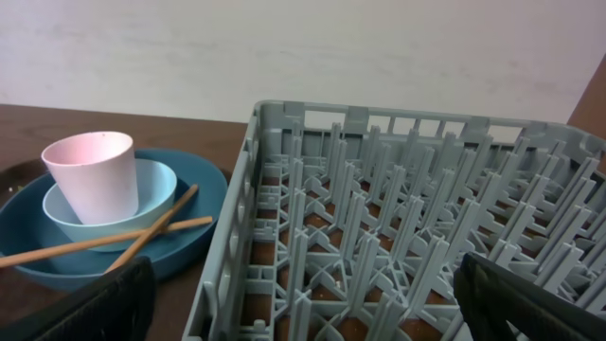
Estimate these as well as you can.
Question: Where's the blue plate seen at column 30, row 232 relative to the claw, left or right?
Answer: left

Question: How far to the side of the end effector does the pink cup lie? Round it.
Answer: left 19 centimeters

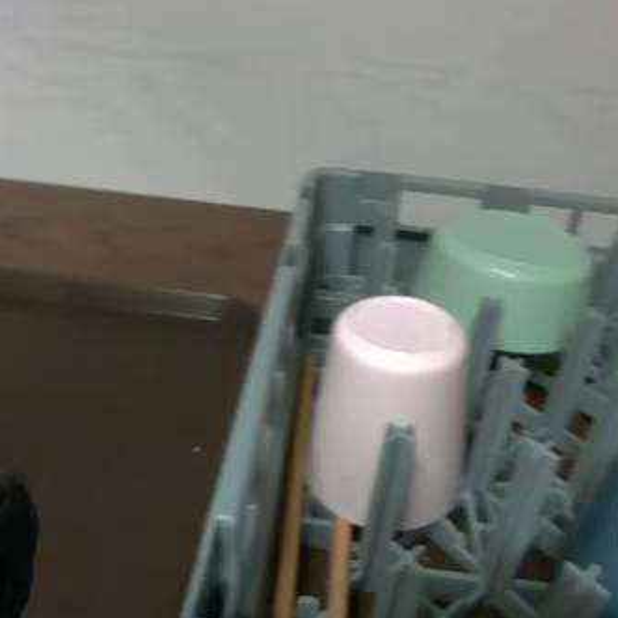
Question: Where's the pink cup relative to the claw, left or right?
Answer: right

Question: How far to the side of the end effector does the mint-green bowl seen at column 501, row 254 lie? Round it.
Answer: right 10 centimeters

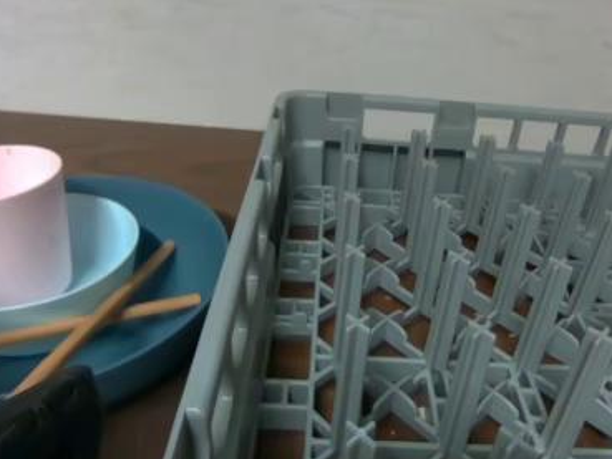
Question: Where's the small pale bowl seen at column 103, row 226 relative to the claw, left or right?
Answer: left

